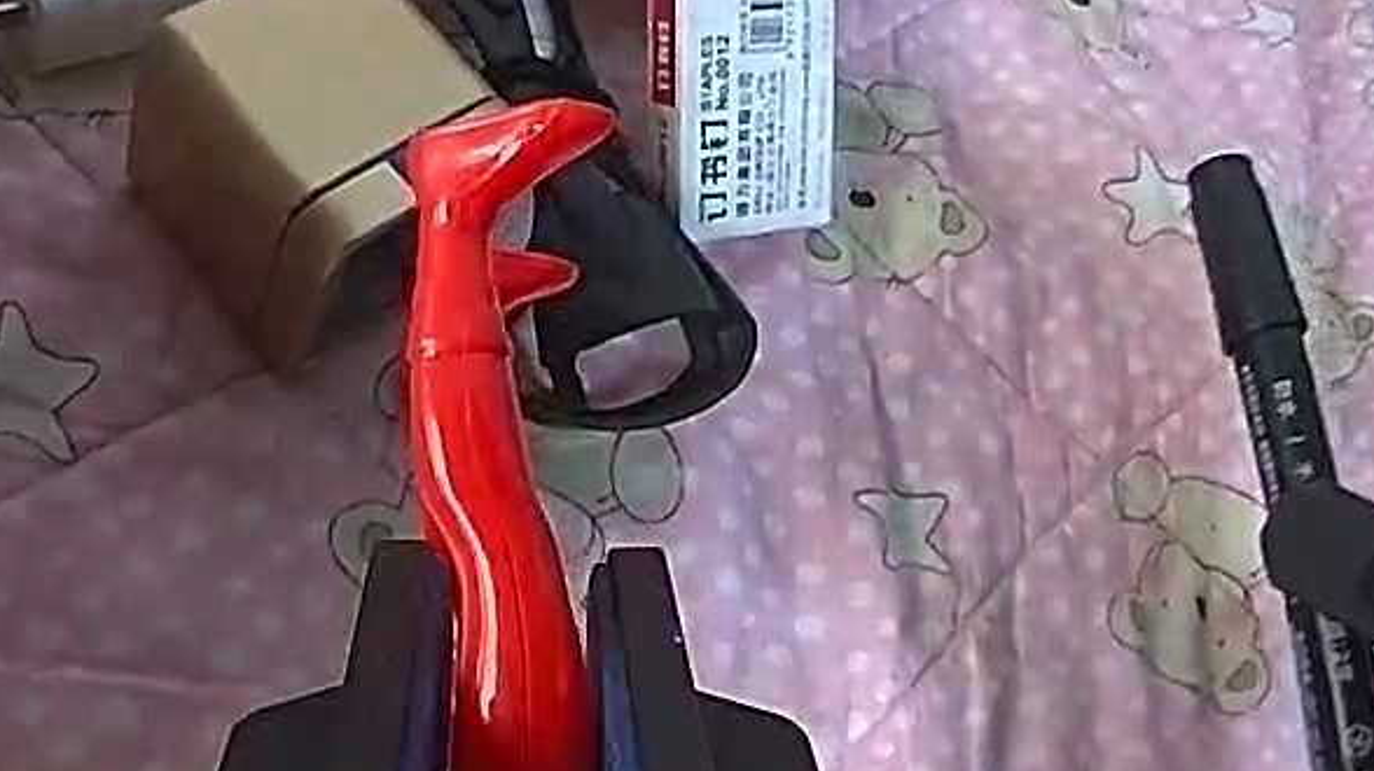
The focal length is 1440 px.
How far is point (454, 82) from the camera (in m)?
0.240
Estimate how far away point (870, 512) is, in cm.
28.3
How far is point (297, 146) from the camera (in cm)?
22.5
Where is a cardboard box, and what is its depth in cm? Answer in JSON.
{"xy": [283, 92], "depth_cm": 23.0}
